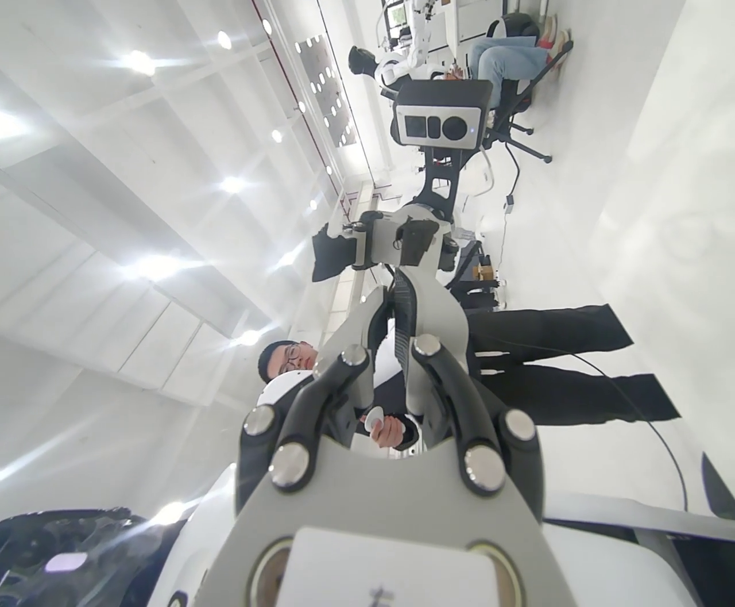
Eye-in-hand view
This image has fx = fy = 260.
Estimate the camera's range to the spot at column 229, row 202. In metres, please. Digits only.
4.08

Figure out the depth difference between the spot at column 304, row 296 and the closer spot at column 201, row 444
In metres, please. Digits only.
1.74

From where this photo was taken, how far away is the spot at column 155, row 75 in metres? Digits only.
3.36

Tell me how far into the scene the spot at column 154, row 228 sits, measured from the camera. In metres, please. Digits only.
3.30

Tell me how far into the scene the spot at column 238, row 115 sits, measured from the camera. In metres, please. Digits only.
4.31

What is the distance between the camera and the spot at column 545, row 259 in metres? Digits only.
2.26

Using depth, how far is the spot at column 155, row 75 from the spot at column 238, row 115 in metres? Digits only.
1.09

